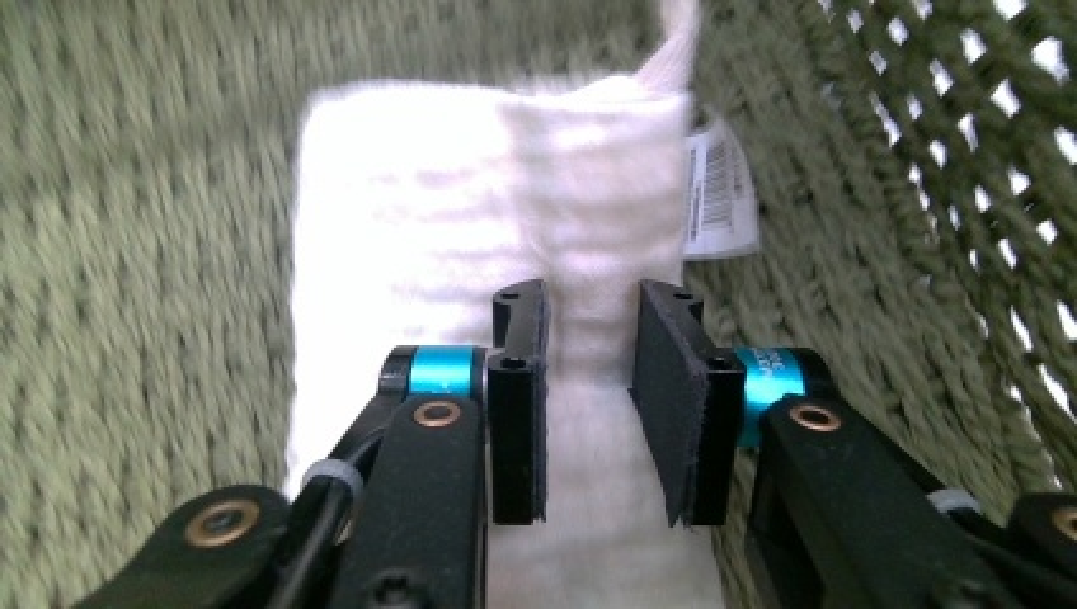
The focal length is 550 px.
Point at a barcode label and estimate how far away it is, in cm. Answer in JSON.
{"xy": [720, 191], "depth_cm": 12.8}
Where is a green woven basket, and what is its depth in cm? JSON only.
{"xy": [125, 255], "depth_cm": 14.2}
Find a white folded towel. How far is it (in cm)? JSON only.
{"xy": [407, 216], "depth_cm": 13.1}
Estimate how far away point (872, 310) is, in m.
0.12
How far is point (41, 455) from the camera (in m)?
0.13
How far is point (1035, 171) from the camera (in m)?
0.09
